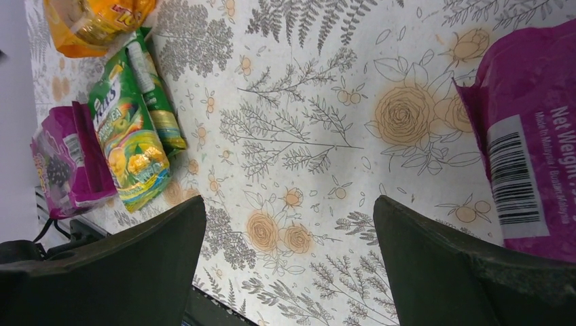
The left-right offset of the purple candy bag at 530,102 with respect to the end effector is 3.7 inches to the right.
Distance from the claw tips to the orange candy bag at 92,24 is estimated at 13.3 inches.
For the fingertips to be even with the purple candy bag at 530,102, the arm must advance 0.4 inches.
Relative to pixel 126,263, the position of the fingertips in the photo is higher.
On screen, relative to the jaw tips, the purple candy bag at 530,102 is higher.
